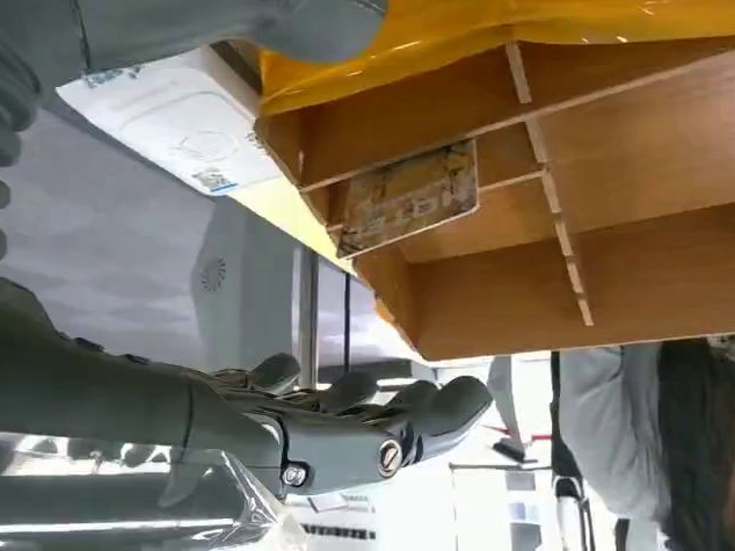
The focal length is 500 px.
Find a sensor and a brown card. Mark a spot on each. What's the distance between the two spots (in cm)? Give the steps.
Sensor: pixel (183, 116), depth: about 24.7 cm
Brown card: pixel (408, 198), depth: about 17.4 cm
Difference across the image: about 11.4 cm
Depth difference = 24.7 - 17.4 = 7.3 cm
Total distance = sqrt(difference across the image^2 + depth difference^2) = sqrt(11.4^2 + 7.3^2) = 13.5 cm
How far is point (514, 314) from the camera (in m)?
0.266
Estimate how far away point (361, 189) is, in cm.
19.8
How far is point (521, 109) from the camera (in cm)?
16.7
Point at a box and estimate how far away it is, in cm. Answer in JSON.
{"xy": [659, 225], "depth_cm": 24.4}
